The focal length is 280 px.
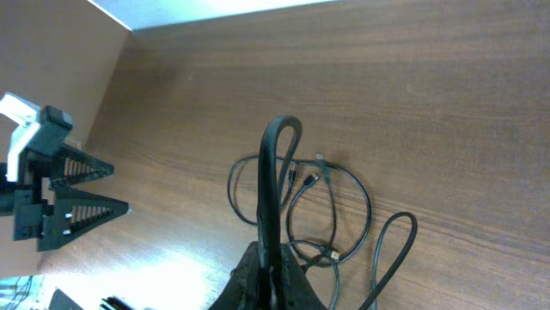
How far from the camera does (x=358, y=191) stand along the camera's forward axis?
451mm

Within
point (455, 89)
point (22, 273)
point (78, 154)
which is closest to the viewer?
point (78, 154)

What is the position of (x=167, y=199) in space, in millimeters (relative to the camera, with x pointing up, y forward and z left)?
(-104, 646, 245)

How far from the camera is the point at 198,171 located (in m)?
0.626

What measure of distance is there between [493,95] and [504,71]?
38mm

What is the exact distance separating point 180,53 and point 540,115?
78.2cm

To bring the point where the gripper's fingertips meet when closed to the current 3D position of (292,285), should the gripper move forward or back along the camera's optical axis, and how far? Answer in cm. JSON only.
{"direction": "back", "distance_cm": 3.1}

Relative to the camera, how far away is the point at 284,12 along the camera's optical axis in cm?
64.1

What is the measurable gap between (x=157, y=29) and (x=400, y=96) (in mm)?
769

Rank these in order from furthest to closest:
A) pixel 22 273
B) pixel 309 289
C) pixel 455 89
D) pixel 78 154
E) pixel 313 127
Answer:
pixel 22 273 > pixel 313 127 > pixel 455 89 > pixel 78 154 > pixel 309 289

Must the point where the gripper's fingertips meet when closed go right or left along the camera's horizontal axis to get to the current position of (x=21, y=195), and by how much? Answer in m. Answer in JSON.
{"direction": "left", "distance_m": 0.247}

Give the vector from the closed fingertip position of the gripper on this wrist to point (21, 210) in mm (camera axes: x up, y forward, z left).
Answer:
(-20, 177, 248)

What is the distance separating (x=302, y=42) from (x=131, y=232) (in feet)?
1.952

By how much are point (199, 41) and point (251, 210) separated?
1.632 feet

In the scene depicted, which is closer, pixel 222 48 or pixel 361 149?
pixel 361 149

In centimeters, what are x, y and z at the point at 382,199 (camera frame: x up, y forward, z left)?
(-7.0, 43.1, -17.1)

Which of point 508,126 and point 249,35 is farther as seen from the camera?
point 249,35

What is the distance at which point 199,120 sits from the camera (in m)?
0.670

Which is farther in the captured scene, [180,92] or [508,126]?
[180,92]

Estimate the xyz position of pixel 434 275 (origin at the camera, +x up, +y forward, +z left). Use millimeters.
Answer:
(-163, 373, -219)

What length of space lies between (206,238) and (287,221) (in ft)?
0.601

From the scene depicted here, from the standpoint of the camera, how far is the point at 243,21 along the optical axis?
0.697 m

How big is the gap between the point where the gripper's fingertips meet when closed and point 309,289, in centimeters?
3.3

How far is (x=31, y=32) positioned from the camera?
2.434ft

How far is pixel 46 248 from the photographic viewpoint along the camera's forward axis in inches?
11.09

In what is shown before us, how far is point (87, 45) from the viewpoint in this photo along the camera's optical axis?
33.67 inches

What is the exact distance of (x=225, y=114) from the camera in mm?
638
